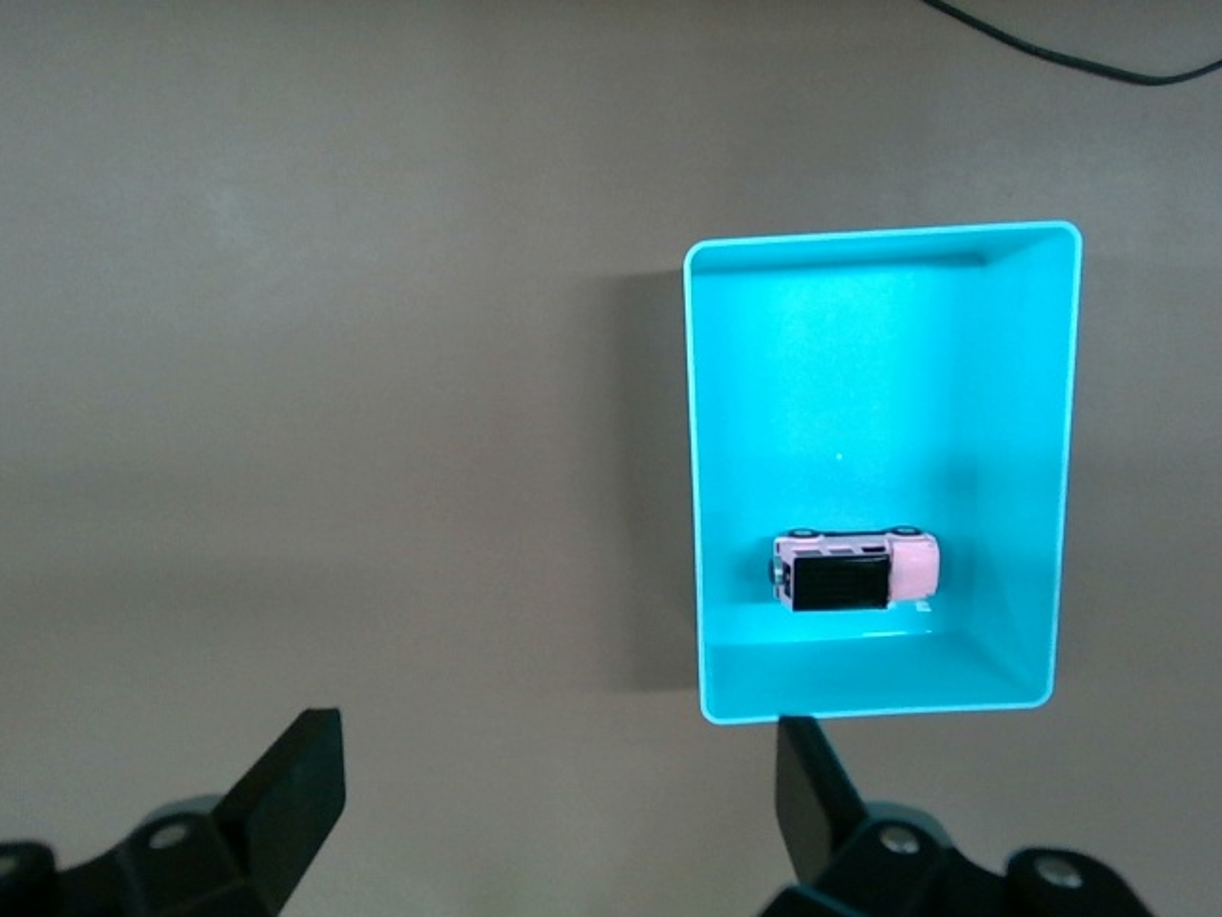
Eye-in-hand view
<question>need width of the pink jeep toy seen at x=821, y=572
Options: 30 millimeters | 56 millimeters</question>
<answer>56 millimeters</answer>
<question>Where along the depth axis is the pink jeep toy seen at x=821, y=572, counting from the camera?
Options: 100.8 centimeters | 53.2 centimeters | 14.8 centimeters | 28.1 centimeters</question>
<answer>53.2 centimeters</answer>
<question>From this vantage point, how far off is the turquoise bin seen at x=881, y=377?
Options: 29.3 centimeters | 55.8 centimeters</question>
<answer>55.8 centimeters</answer>
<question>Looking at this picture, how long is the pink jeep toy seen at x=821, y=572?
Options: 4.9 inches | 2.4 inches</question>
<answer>4.9 inches</answer>
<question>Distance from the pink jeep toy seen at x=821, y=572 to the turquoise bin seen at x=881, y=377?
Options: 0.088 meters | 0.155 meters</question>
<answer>0.155 meters</answer>
